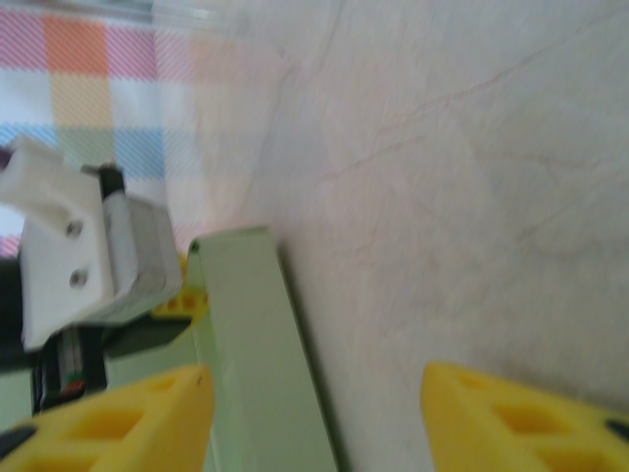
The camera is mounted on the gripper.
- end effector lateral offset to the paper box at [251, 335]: 30 mm left
